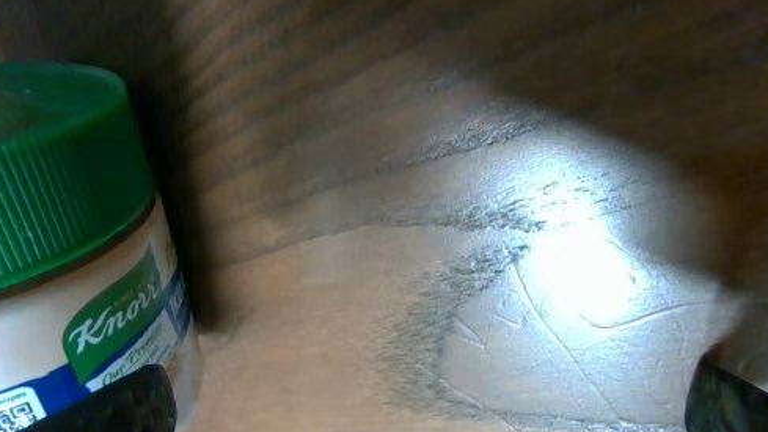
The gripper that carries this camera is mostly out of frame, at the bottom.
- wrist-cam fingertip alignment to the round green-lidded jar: 6.1 centimetres left, 2.4 centimetres up
